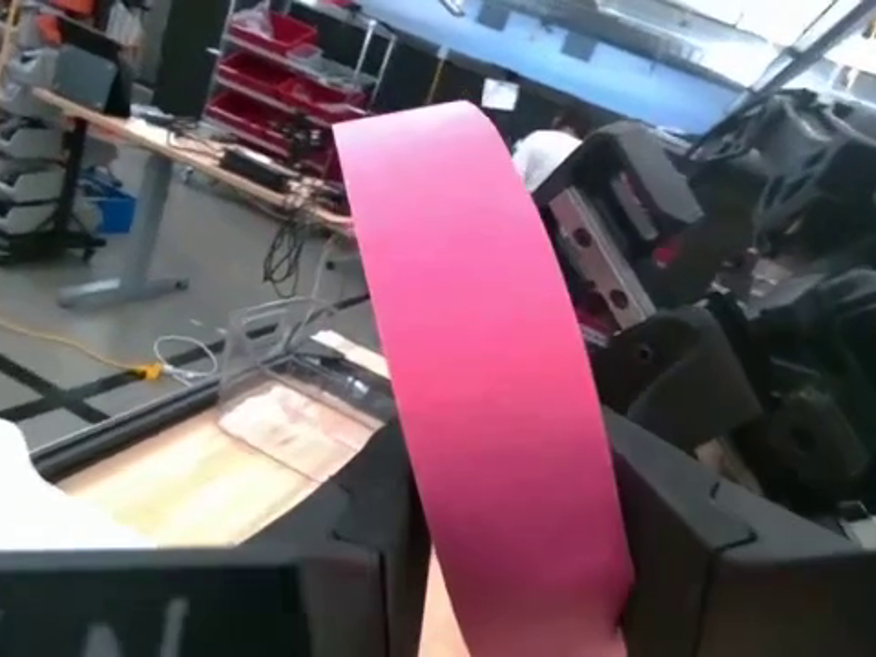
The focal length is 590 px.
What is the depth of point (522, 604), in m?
0.076
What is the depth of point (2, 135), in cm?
244.3
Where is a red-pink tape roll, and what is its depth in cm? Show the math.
Position in the image: (475, 316)
Endpoints: (398, 408), (585, 362)
Apparent size = √((585 − 398)² + (408 − 362)²) = 193 px
Real size ≈ 2.3 cm
Depth = focal length × real size ÷ apparent size = 590 × 2.3 ÷ 193 = 7.0 cm
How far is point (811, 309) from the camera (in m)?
0.142
